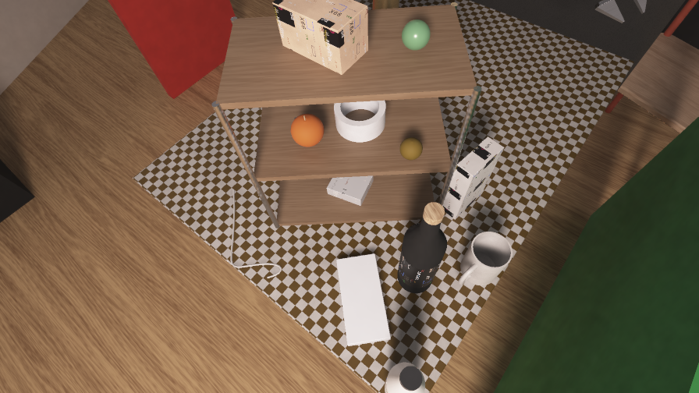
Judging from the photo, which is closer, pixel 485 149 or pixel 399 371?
pixel 399 371

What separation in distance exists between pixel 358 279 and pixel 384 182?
0.849 feet

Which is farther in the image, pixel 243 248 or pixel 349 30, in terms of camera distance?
pixel 243 248

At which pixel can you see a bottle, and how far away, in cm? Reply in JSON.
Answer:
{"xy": [406, 379], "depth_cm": 50.4}

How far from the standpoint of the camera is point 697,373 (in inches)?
18.90

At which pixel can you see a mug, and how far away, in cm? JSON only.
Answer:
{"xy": [487, 253], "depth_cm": 81.6}

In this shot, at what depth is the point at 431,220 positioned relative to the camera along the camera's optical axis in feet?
1.799

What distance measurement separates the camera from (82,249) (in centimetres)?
172.1

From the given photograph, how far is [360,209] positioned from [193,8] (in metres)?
1.731

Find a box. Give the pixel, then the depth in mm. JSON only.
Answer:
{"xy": [324, 30], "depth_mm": 508}

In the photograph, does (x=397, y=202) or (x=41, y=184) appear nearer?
(x=397, y=202)

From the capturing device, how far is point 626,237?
41.10 inches

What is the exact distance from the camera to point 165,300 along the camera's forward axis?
157.6cm

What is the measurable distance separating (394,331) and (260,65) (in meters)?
0.558

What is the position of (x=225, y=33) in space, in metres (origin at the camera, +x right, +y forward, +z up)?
(-0.739, 2.225, 0.976)

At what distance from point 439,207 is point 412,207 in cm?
32.9

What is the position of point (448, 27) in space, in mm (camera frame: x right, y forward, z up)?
(159, 599, 272)

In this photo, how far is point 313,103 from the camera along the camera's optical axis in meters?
0.545

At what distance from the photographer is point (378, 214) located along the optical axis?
0.879m

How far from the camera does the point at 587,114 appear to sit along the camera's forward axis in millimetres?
1013
